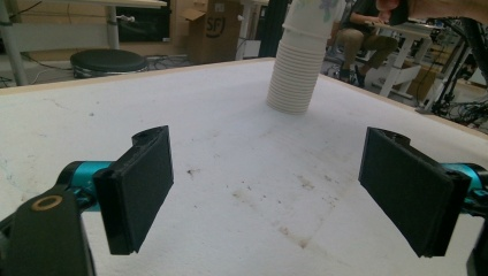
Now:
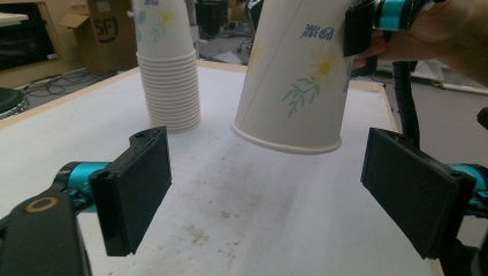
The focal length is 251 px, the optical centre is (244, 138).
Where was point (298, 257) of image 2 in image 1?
[388, 226]
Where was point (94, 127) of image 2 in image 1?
[223, 91]
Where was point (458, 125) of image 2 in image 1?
out of view
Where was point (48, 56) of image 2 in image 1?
[163, 39]
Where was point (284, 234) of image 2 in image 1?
[377, 207]
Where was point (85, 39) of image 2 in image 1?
[196, 31]
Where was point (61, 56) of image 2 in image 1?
[172, 41]
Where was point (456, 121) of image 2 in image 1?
out of view
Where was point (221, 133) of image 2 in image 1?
[324, 125]
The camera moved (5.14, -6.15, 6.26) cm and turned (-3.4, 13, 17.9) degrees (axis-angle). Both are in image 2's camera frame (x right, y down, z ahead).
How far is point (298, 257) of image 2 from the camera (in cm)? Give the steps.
Match in image 1: (388, 226)
Lens distortion: small
Without the rotation = (388, 226) rotated by (3.4, -13, -17.9) degrees = (334, 167)
Parallax in y = 167 − 257 = -90 px
Pixels from centre = 167 − 138 = 29 px
Depth = (focal length × move down − pixels from centre × move ahead) ÷ parallax = (251 × (-6.15) − 29 × 6.26) ÷ (-90) = (-1543.65 − 181.54) ÷ (-90) = -1725.19 ÷ (-90) = 19.2 cm
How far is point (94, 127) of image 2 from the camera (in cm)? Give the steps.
Match in image 1: (223, 91)
Lens distortion: small
Without the rotation = (223, 91) rotated by (3.4, -13, -17.9) degrees = (147, 91)
Parallax in x = 147 − 94 = 53 px
Pixels from centre = 147 − 244 = -97 px
Depth = (focal length × move right − pixels from centre × move ahead) ÷ parallax = (251 × 5.14 − (-97) × 6.26) ÷ 53 = (1290.14 − (-607.22)) ÷ 53 = 1897.36 ÷ 53 = 35.8 cm
